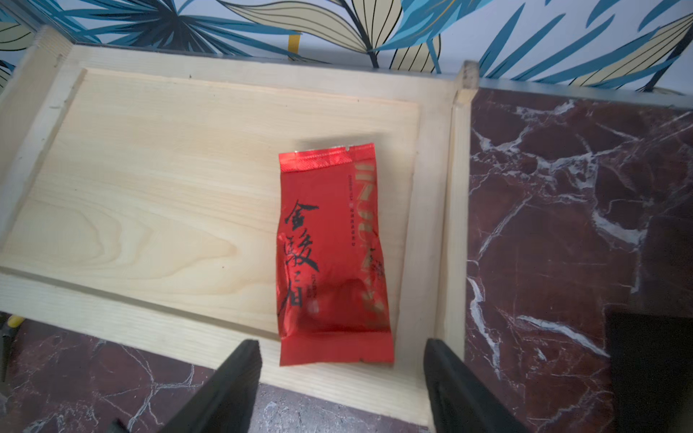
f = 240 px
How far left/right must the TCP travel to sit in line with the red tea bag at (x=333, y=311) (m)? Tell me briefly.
Roughly 0.004 m left for the red tea bag.
